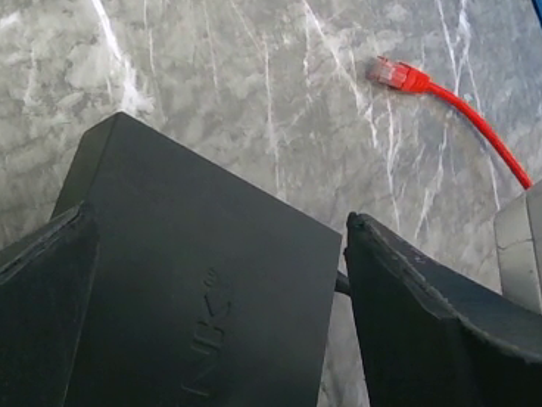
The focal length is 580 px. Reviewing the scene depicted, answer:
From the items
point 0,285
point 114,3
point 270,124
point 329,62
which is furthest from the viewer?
point 329,62

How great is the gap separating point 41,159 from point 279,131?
104mm

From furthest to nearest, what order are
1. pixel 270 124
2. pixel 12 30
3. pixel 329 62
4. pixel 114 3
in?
1. pixel 329 62
2. pixel 270 124
3. pixel 114 3
4. pixel 12 30

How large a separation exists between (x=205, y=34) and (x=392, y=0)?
5.70 inches

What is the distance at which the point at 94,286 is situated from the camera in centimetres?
15.1

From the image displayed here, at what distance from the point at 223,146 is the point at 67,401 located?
11.2 centimetres

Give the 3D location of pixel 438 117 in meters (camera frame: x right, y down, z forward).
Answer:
(0.096, -0.050, 0.333)

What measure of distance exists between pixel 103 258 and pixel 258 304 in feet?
0.179

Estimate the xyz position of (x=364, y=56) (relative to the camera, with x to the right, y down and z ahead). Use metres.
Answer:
(0.048, -0.076, 0.296)

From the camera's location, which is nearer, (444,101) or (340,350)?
(340,350)

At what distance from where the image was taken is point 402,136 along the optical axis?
30.5 centimetres

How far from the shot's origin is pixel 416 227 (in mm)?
299

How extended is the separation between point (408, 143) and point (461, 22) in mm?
122

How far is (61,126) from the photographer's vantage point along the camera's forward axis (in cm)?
17.9

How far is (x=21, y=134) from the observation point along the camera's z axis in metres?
0.170

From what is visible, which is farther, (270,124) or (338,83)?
(338,83)

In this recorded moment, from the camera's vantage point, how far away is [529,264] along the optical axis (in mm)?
105

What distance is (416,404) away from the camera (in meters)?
0.095

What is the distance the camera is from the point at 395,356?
0.351ft

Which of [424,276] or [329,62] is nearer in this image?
[424,276]

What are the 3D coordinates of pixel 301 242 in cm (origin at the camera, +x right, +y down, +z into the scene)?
(1.0, 1.3, 20.3)

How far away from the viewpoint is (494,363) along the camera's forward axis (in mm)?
66

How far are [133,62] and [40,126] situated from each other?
4.4cm
